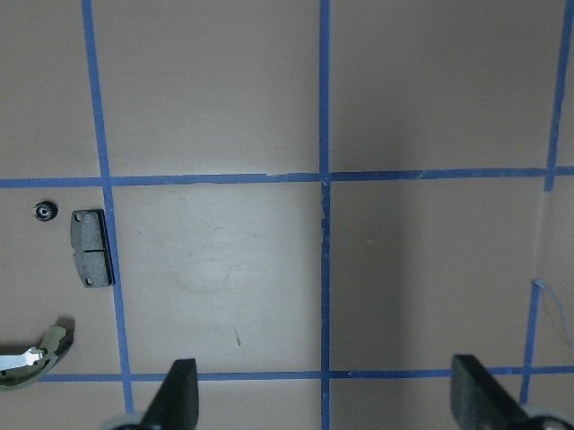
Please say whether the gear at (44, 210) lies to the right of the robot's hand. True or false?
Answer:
False
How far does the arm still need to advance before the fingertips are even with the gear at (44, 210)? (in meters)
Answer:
0.305 m
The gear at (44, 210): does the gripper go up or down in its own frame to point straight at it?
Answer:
Up
